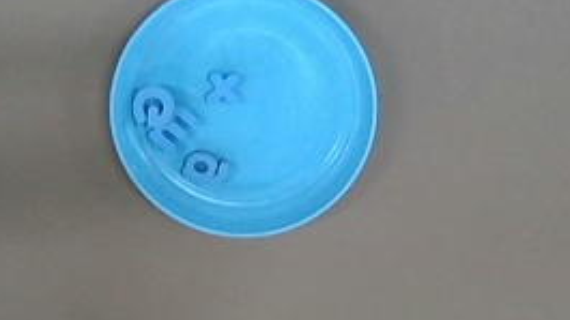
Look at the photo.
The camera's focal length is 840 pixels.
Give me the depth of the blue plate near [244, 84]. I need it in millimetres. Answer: 628
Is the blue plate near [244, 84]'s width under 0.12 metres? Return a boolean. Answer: False
